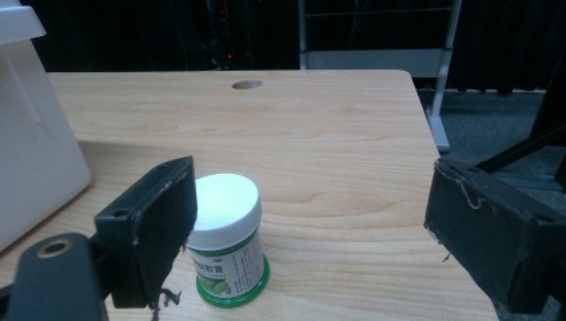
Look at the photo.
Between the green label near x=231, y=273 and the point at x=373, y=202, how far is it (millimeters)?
113
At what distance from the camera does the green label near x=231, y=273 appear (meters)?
0.133
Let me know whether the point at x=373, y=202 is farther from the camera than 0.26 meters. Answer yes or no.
no
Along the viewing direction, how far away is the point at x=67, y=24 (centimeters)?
188.5
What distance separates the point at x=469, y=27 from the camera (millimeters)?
1795
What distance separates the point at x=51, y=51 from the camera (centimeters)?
197.3
